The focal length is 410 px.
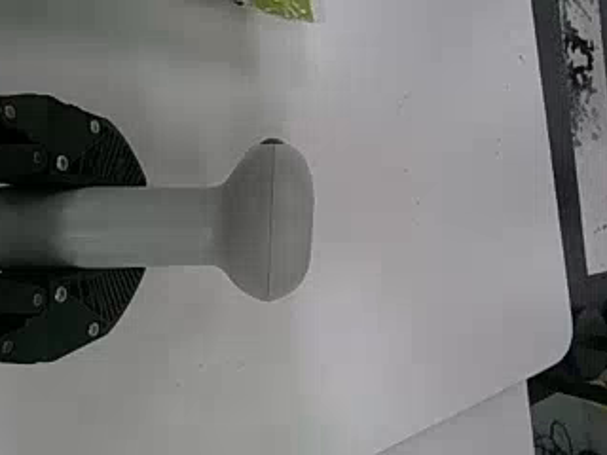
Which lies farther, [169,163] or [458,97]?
[458,97]

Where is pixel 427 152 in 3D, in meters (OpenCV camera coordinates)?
(0.105, -0.064, 0.360)

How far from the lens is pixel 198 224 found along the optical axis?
17.5 cm

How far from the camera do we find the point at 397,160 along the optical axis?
340 mm

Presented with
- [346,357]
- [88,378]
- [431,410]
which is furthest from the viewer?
[431,410]

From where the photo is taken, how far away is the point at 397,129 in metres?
0.34

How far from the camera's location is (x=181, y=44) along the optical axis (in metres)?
0.25

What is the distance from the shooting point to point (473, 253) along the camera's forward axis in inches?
15.15

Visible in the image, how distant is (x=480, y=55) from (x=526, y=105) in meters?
0.08

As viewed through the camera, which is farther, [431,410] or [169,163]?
[431,410]

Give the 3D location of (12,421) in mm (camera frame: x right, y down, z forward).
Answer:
(-139, 93, 186)

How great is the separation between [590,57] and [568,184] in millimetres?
737

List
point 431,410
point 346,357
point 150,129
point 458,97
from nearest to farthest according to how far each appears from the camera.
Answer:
point 150,129 < point 346,357 < point 431,410 < point 458,97

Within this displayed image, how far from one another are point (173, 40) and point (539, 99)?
0.40 meters

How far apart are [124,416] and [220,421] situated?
0.06 m

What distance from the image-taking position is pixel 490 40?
420mm

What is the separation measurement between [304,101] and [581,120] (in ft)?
7.55

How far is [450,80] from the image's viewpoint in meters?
0.38

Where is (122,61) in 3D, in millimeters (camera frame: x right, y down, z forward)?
(-103, -95, 226)

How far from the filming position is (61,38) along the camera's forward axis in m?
0.21

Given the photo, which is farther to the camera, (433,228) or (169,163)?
(433,228)

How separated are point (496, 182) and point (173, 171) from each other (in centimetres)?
31.4

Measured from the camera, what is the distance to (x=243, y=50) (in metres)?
0.27
